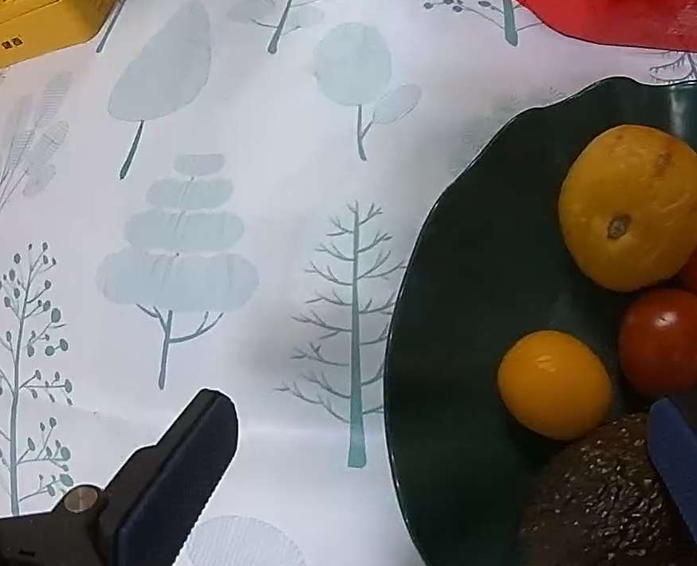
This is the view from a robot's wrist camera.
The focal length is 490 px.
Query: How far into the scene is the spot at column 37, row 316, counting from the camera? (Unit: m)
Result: 0.194 m
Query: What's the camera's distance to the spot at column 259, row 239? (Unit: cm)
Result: 18.8 cm
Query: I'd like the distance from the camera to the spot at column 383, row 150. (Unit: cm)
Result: 19.2 cm
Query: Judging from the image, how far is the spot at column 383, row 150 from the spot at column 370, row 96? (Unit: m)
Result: 0.029 m
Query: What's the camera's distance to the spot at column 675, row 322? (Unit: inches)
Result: 4.9 in
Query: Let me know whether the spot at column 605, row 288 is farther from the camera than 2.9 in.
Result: yep
